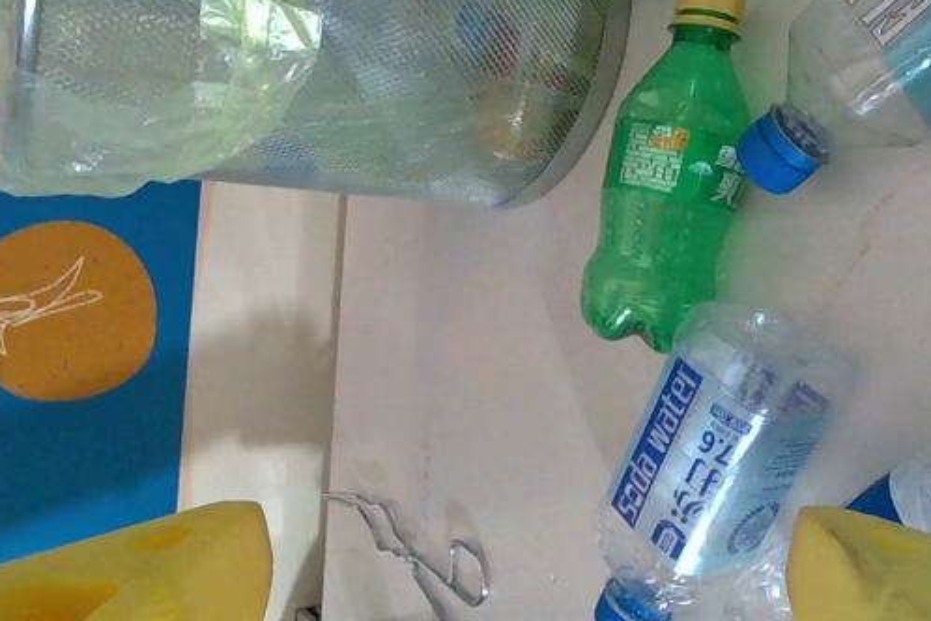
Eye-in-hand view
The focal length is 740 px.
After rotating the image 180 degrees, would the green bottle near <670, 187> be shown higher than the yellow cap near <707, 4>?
yes
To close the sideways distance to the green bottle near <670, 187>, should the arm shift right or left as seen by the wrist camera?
right
